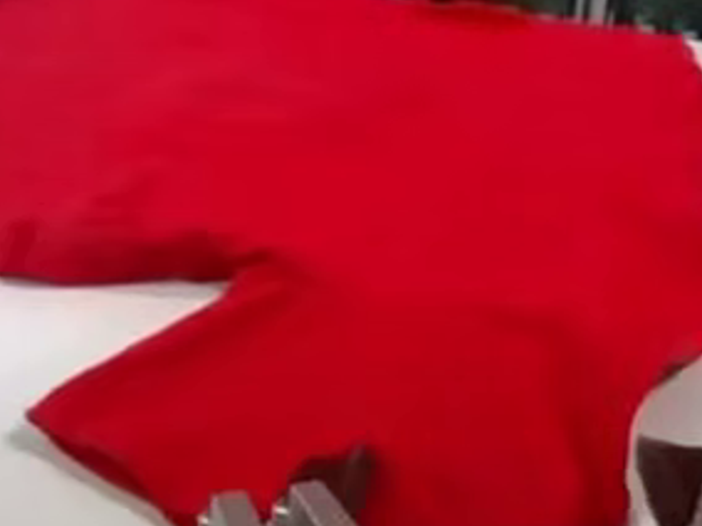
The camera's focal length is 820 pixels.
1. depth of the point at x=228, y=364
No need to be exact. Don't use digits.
Twenty-eight centimetres
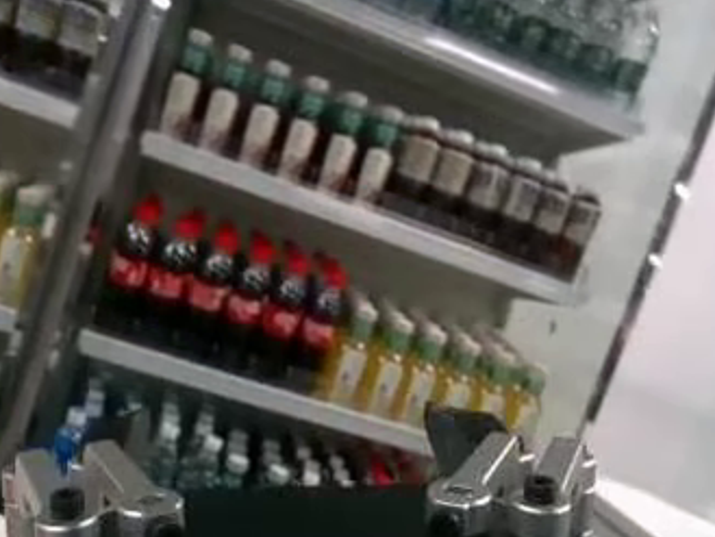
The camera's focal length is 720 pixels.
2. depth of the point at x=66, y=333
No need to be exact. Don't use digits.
One hundred thirteen centimetres
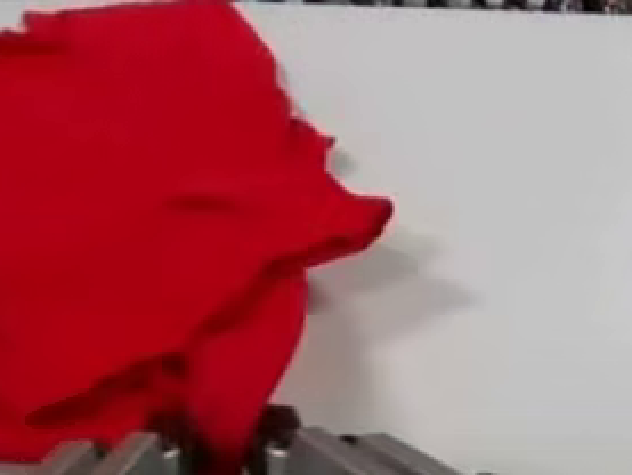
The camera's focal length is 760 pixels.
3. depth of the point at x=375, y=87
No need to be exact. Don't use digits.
Forty-five centimetres
